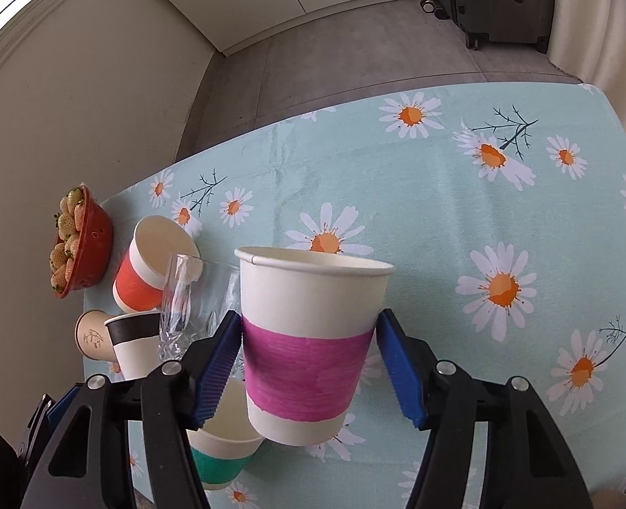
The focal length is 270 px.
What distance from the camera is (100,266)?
318mm

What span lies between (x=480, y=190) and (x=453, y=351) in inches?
4.45

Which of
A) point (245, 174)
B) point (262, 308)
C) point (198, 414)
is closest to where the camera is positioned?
point (198, 414)

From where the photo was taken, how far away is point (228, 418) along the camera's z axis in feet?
0.498

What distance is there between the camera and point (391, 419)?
0.511ft

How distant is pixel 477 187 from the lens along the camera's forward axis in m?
0.165

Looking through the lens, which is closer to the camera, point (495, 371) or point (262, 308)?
point (262, 308)

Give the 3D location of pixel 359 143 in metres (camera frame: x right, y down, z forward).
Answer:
(0.039, -0.092, 0.211)

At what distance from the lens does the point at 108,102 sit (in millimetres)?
602

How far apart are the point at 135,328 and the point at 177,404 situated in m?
0.172

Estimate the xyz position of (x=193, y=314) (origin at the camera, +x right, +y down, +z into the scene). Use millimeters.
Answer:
(-76, 39, 159)

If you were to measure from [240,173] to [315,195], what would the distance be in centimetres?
9.0

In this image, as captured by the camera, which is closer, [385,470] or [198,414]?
[198,414]

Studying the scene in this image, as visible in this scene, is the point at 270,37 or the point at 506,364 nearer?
the point at 506,364

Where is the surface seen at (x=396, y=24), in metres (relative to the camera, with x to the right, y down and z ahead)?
(0.337, -0.900, 0.742)

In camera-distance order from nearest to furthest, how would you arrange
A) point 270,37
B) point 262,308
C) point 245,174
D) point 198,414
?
point 198,414
point 262,308
point 245,174
point 270,37

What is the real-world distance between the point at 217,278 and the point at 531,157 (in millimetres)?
249

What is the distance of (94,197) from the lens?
23.77 inches

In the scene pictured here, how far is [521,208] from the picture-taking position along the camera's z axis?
149 mm

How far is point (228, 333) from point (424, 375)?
0.242 ft

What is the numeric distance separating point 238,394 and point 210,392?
113 mm

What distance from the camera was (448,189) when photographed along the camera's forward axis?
174 millimetres

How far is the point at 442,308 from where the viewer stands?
0.161 metres
